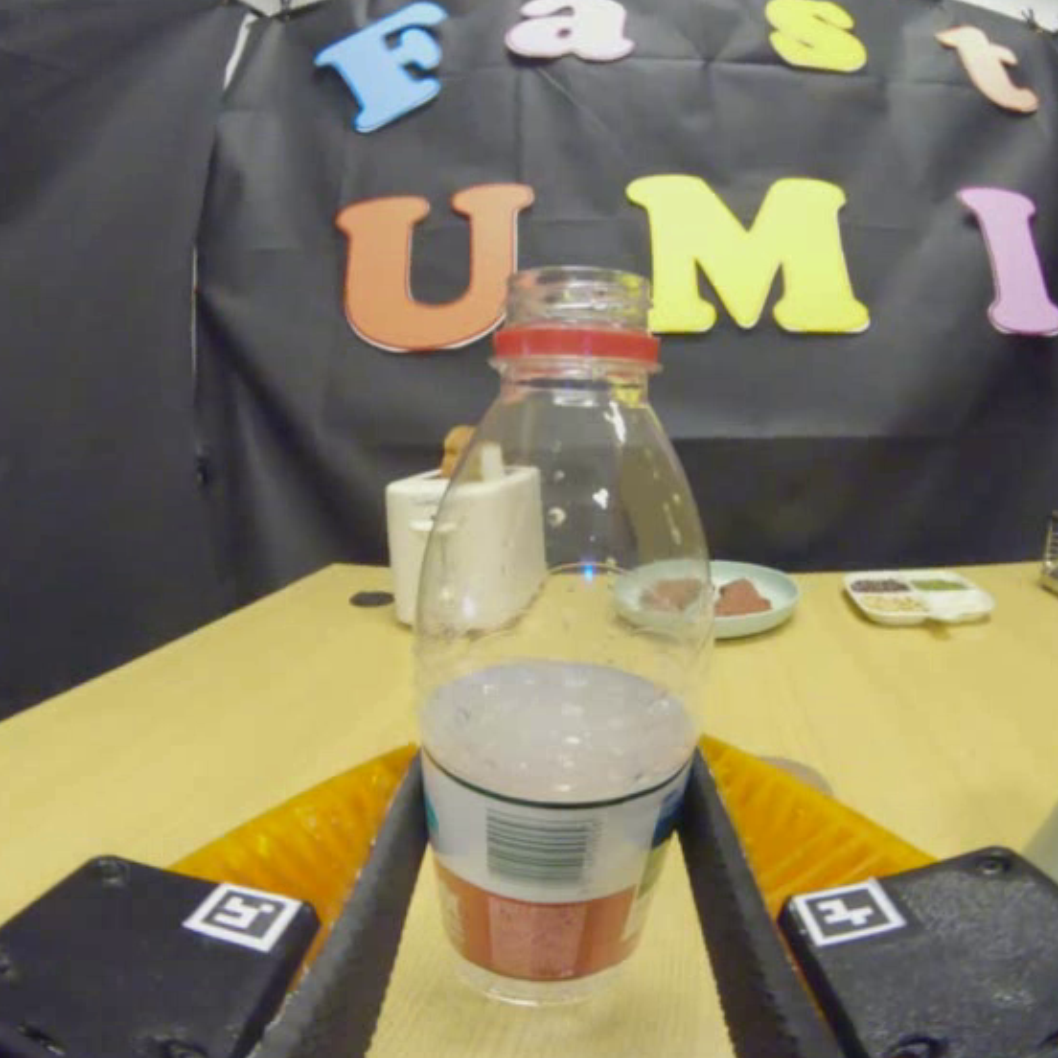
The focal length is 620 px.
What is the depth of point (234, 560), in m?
0.939
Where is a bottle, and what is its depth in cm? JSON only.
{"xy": [570, 602], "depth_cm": 10.0}
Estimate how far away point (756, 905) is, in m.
0.071
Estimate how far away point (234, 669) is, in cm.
47.2
